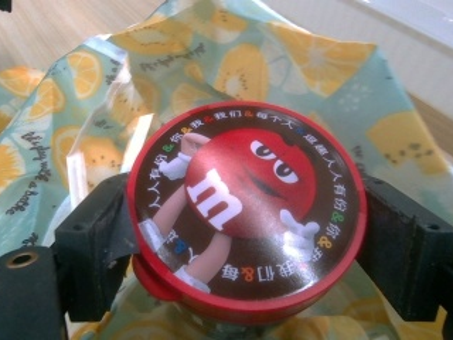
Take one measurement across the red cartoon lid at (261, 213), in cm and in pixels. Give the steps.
Actual span ≈ 6.0 cm
Edges: (130, 213), (365, 213)
Span in the image = 365 - 130 = 235 px
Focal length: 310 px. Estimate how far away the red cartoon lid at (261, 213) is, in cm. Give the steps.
Depth = focal length * actual span / span in the image = 310 * 6.0 / 235 = 7.9 cm
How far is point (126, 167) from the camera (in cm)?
15.1
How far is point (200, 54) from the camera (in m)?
0.202
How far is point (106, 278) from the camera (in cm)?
7.3
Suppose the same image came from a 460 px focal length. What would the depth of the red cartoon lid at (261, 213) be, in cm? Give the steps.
Depth = focal length * actual span / span in the image = 460 * 6.0 / 235 = 11.7 cm
